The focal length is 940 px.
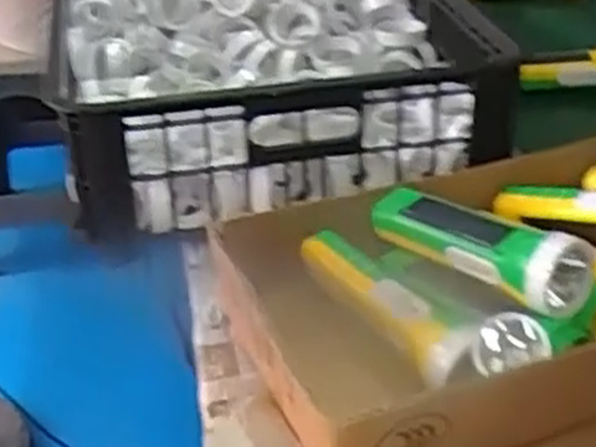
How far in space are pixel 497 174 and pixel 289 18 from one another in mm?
348

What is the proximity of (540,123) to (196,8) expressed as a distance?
403mm

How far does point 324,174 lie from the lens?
32.35 inches

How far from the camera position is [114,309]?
1956mm

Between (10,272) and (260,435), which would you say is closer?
(260,435)

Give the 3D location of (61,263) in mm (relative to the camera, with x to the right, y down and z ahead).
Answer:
(-512, 87, 2022)

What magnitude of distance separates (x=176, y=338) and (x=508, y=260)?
1.317 metres

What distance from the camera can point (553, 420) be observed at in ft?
1.894

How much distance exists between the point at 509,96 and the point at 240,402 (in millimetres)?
387

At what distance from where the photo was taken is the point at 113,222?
0.774 m

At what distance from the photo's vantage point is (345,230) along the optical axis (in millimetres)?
694

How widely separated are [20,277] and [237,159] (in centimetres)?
142.0

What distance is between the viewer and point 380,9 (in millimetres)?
1025

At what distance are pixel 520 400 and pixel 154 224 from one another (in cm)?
35.6

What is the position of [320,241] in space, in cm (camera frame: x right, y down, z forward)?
(1.6, 1.3, 66.9)

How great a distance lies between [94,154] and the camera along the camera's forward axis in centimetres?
72.9

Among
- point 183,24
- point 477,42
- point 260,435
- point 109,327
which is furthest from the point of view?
point 109,327

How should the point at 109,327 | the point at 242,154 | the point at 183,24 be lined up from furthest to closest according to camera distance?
1. the point at 109,327
2. the point at 183,24
3. the point at 242,154

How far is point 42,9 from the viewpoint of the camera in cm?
167.8

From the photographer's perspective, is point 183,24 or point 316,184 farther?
point 183,24

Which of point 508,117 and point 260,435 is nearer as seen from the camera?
point 260,435

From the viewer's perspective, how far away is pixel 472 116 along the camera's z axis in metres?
0.815

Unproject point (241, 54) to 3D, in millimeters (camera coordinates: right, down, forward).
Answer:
(-59, -179, 982)
